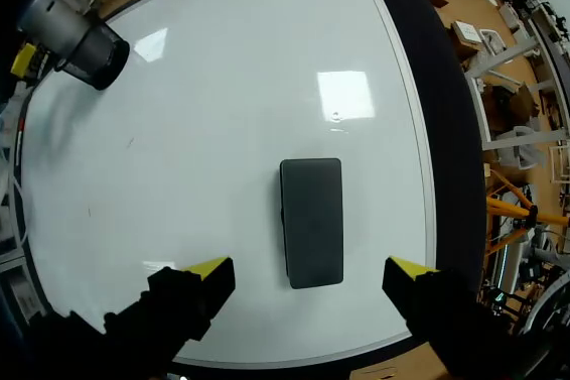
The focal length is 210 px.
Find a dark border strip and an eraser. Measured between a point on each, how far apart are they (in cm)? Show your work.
Dark border strip: at (428, 114), depth ≈ 21.8 cm
Eraser: at (311, 222), depth ≈ 15.8 cm
Offset in the image plane ≈ 18.5 cm
Depth offset = 21.8 − 15.8 = 6.0 cm
Total distance = √(offset in the image plane² + depth offset²) = √(18.5² + 6.0²) = 19.4 cm
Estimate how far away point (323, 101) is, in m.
0.20
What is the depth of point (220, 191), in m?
0.20
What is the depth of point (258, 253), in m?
0.20
